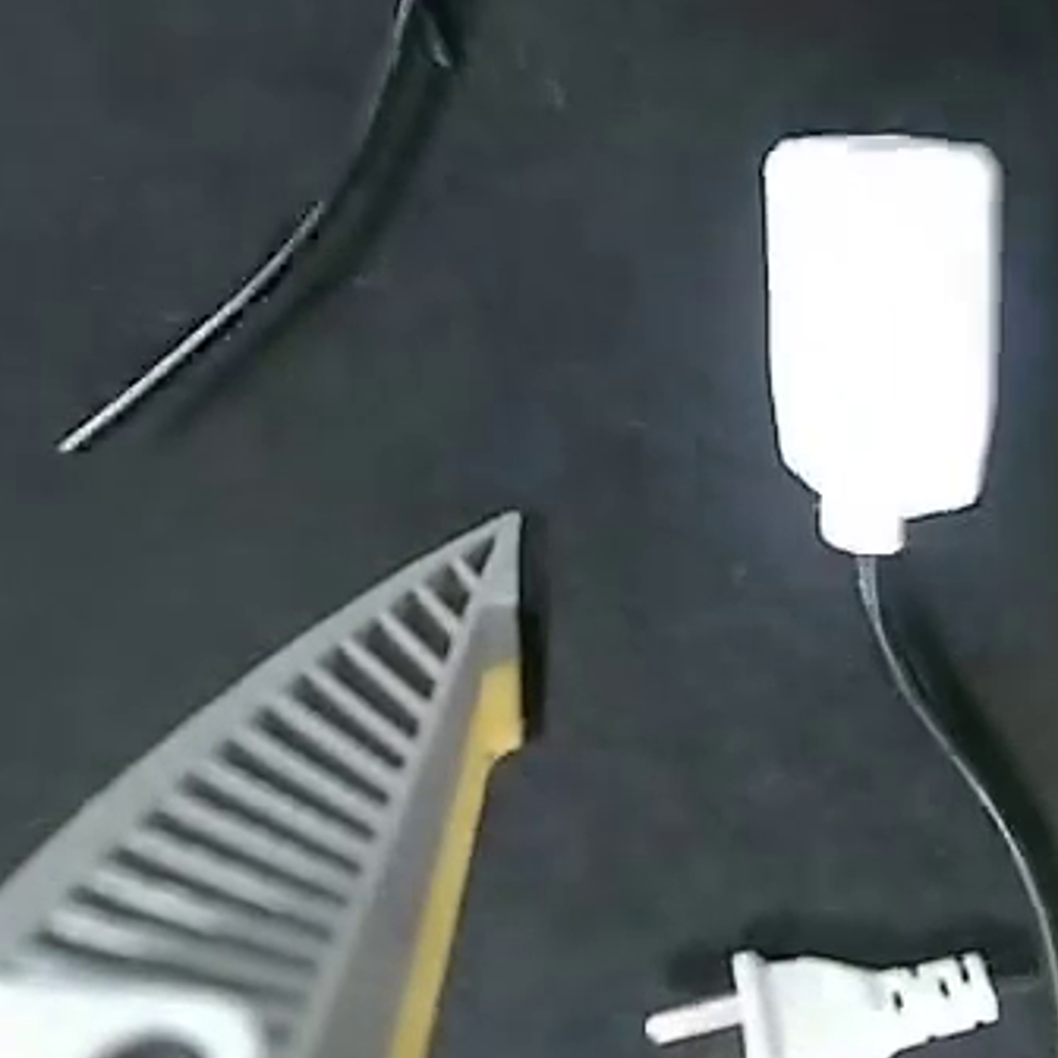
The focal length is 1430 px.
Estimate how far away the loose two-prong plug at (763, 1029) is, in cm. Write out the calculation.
Actual span ≈ 5.1 cm
Endpoints: (647, 1029), (977, 1029)
Apparent span = 977 - 647 = 330 px
Distance = focal length × actual span / apparent span = 1430 × 5.1 / 330 = 22.1 cm
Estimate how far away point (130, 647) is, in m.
0.24
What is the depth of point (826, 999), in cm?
22.0
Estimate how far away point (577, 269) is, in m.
0.21
